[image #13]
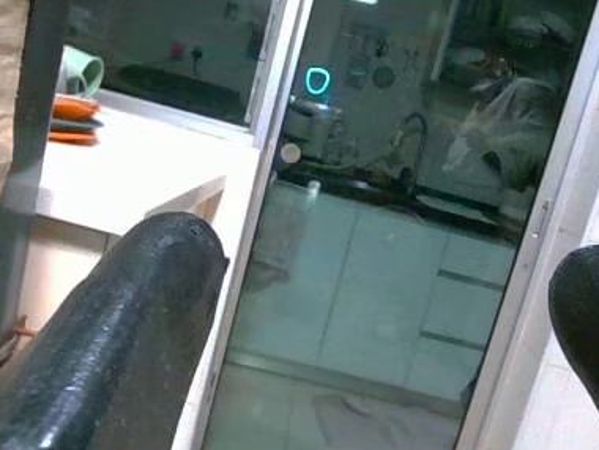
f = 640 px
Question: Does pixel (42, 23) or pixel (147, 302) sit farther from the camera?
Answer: pixel (42, 23)

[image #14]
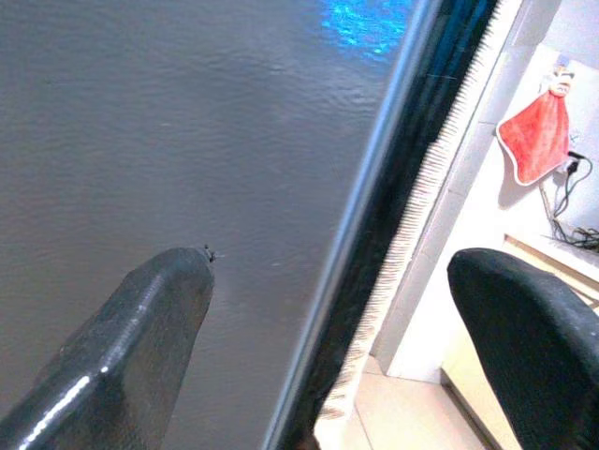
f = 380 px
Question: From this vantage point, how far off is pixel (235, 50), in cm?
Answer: 12.2 centimetres

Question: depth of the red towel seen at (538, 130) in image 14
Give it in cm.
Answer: 108.7 centimetres

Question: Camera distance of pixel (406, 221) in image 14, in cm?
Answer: 15.8 centimetres

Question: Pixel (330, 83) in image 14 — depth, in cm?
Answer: 13.2 centimetres

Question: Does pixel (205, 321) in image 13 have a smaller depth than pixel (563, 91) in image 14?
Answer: yes

